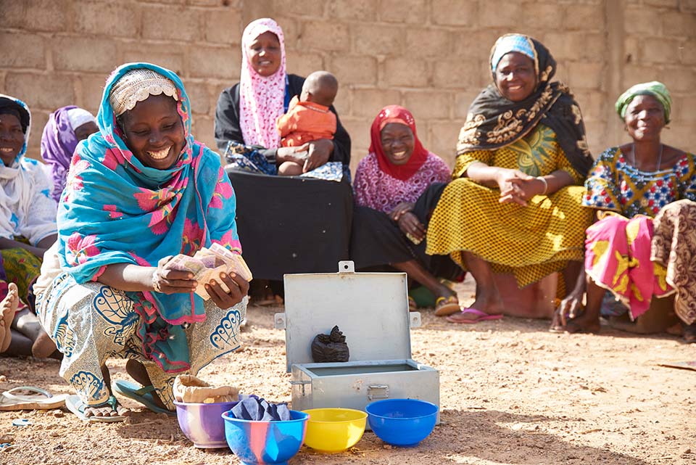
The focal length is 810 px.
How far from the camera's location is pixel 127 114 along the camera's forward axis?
332 centimetres

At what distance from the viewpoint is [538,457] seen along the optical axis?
2.90 m

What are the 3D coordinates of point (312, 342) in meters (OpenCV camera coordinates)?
(-0.15, 0.47, 3.48)

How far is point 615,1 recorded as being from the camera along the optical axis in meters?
9.95

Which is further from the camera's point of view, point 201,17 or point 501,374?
point 201,17

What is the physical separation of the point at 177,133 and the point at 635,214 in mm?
3656

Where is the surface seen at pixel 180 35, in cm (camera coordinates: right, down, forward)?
(-180, -212, 874)

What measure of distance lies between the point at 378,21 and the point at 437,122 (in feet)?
4.45

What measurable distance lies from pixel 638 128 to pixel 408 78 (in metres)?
4.03

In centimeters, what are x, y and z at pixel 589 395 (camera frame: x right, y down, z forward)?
(115, 78, 388)

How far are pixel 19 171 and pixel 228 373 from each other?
2281 millimetres

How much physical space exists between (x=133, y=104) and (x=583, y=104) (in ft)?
25.8

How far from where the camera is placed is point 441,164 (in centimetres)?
689

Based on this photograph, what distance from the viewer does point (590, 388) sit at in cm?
402

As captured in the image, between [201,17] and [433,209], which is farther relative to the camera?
[201,17]

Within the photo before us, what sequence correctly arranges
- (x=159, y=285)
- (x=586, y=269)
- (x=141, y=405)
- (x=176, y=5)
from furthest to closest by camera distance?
(x=176, y=5), (x=586, y=269), (x=141, y=405), (x=159, y=285)

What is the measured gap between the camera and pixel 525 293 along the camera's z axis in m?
6.30

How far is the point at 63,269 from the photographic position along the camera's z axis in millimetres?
3436

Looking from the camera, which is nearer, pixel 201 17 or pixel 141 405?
pixel 141 405

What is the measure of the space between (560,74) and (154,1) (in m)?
4.89

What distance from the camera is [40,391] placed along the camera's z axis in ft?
12.0

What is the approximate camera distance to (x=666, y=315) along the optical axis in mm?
5805

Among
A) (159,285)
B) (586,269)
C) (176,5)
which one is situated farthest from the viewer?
(176,5)
